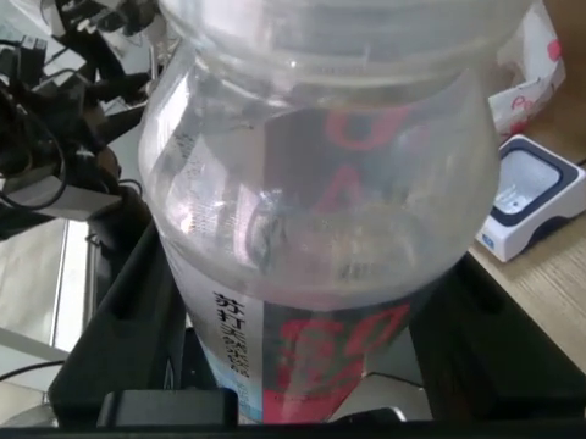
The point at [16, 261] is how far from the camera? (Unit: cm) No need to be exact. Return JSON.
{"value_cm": 223}
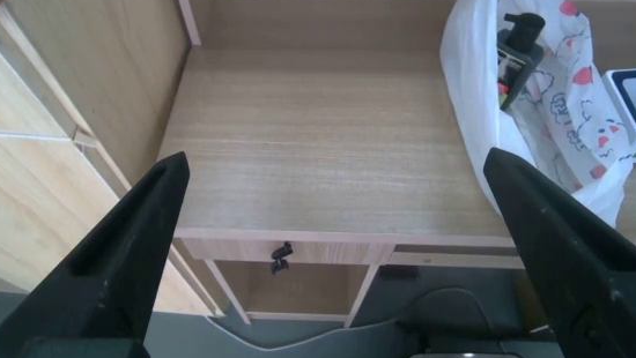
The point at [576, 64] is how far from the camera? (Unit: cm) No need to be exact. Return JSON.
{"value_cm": 48}
